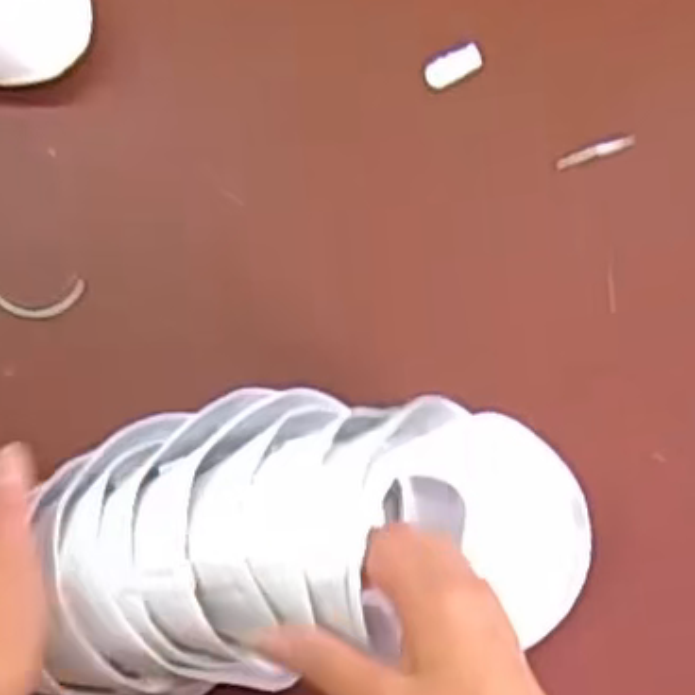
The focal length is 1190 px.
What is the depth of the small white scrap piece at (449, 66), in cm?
65.5
